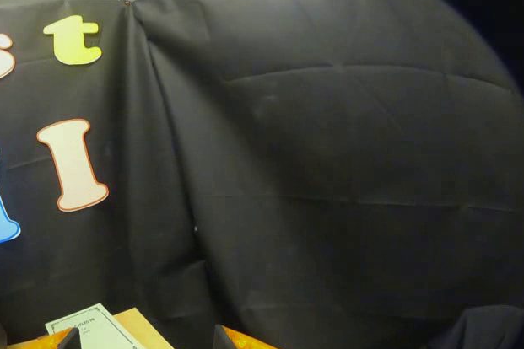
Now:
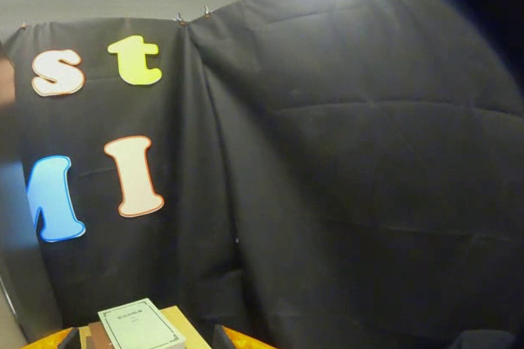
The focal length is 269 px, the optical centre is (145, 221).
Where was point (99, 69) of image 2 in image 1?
[33, 51]
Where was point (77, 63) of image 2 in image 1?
[8, 47]
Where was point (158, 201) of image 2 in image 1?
[102, 191]
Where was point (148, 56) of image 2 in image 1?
[86, 35]
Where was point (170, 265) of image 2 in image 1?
[122, 262]
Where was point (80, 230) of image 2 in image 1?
[15, 231]
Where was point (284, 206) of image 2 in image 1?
[246, 187]
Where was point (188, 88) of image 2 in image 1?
[132, 66]
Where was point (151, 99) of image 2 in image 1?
[90, 80]
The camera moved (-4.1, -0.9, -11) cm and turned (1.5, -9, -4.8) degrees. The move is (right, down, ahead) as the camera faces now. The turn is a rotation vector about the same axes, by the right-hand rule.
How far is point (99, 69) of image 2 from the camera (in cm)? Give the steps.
Same point in image 1: (33, 51)
Lens distortion: too large to triangulate
Depth by eye ≈ 85.4 cm
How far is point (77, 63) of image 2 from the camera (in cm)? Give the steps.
Same point in image 1: (8, 47)
Lens distortion: too large to triangulate
Depth by eye ≈ 81.1 cm
